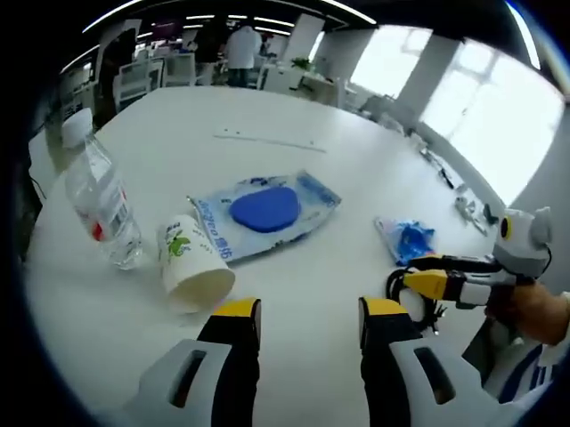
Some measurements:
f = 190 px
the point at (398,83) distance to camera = 228.1 centimetres
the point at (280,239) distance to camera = 23.5 centimetres
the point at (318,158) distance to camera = 43.5 centimetres
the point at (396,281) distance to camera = 25.0 centimetres
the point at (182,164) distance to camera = 28.1 centimetres
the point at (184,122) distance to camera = 38.2 centimetres
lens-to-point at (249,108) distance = 54.4 centimetres
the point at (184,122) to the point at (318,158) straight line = 37.5 centimetres
